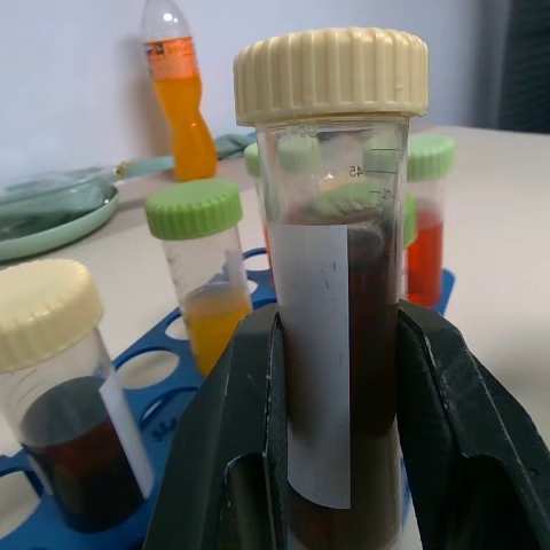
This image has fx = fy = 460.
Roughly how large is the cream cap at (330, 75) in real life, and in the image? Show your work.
Real span ≈ 3.3 cm
Edges: (234, 80), (427, 72)
Span in pixels = √((427 − 234)² + (80 − 72)²) = 193 px
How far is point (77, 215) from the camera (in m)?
0.49
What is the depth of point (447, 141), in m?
0.20
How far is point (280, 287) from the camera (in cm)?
8.4
